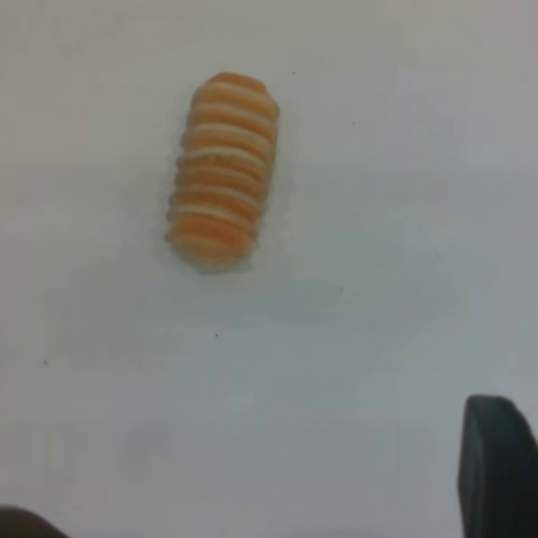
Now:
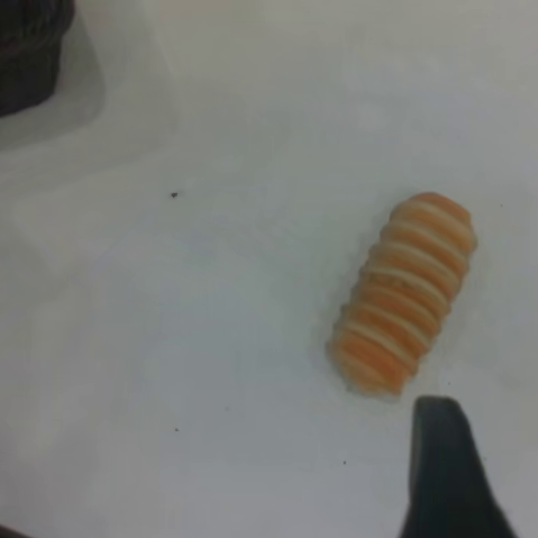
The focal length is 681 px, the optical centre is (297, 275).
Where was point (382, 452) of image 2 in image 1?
[247, 315]
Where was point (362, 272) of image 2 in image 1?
[178, 163]
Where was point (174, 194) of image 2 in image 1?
out of view
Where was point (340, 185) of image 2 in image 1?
[139, 95]
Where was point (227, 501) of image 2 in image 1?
[114, 406]
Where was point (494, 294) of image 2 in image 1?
[309, 152]
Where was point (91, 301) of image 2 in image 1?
out of view
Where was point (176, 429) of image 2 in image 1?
[44, 360]
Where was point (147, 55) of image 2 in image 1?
out of view
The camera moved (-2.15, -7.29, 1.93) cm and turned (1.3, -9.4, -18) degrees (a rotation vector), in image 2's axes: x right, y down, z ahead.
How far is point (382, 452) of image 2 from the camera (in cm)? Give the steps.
Match in image 1: (247, 315)
Lens distortion: small
Without the rotation = (247, 315) rotated by (-1.3, 9.4, 18) degrees = (345, 330)
Disparity in y = 330 - 452 = -122 px
Pixels from centre = 330 - 275 = 55 px
Depth = (focal length * move down - pixels from centre * move ahead) / disparity = (681 * (-7.29) - 55 * 1.93) / (-122) = (-4964.49 - 106.15) / (-122) = -5070.64 / (-122) = 41.6 cm
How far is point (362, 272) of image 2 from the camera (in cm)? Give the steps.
Match in image 1: (178, 163)
Lens distortion: small
Without the rotation = (178, 163) rotated by (-1.3, 9.4, 18) degrees = (327, 166)
Disparity in y = 166 - 272 = -106 px
Pixels from centre = 166 - 275 = -109 px
Depth = (focal length * move down - pixels from centre * move ahead) / disparity = (681 * (-7.29) - (-109) * 1.93) / (-106) = (-4964.49 - (-210.37)) / (-106) = -4754.12 / (-106) = 44.9 cm
